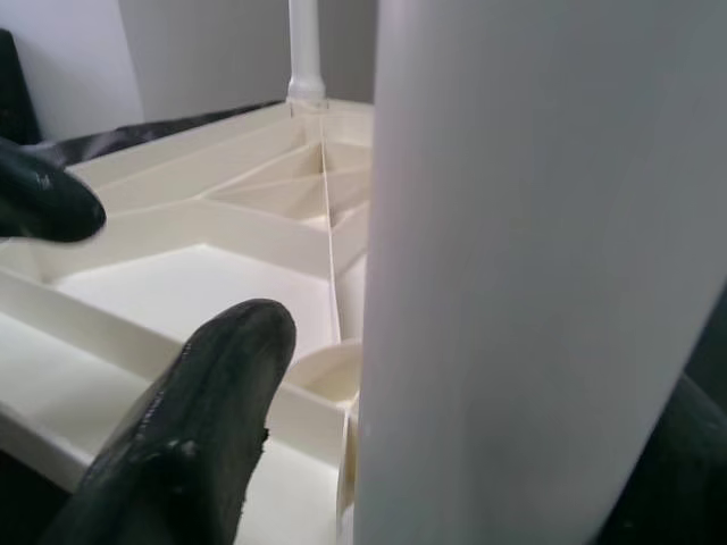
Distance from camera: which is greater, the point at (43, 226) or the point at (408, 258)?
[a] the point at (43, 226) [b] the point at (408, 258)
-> a
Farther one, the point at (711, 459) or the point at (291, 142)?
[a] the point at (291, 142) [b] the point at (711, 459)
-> a
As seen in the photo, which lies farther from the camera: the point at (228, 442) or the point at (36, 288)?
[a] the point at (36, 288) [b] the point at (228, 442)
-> a
